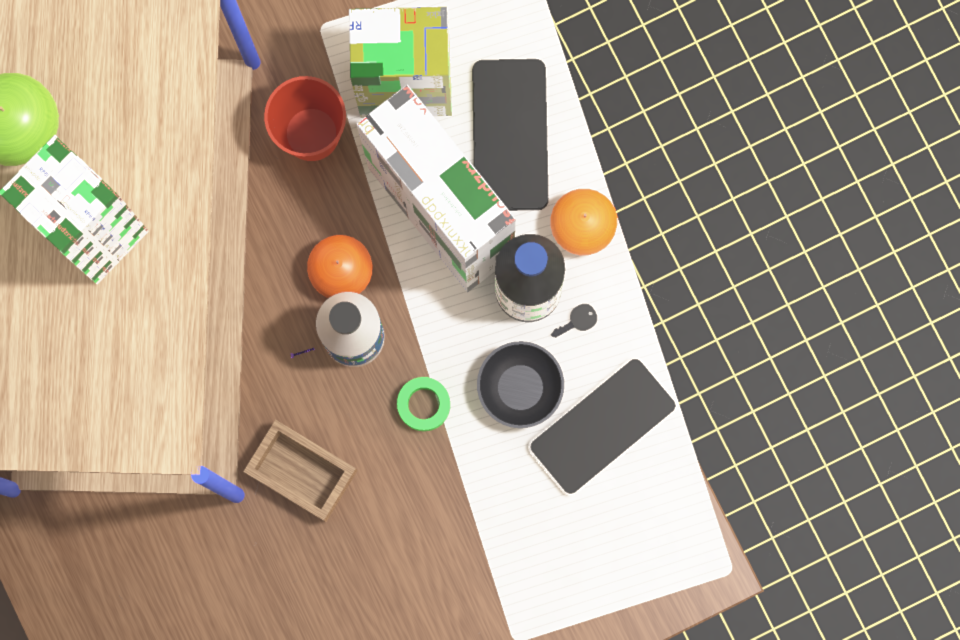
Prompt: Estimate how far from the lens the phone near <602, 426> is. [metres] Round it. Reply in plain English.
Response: It's 2.5 meters away.

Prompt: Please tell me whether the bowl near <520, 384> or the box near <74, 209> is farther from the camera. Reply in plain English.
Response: It would be the bowl.

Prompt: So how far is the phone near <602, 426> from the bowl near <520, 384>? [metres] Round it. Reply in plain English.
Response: About 0.1 meters, straight-line.

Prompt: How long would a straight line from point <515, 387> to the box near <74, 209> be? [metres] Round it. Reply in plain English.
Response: The distance is about 0.6 meters.

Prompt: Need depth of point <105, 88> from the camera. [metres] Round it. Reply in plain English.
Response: Close to 2.2 meters.

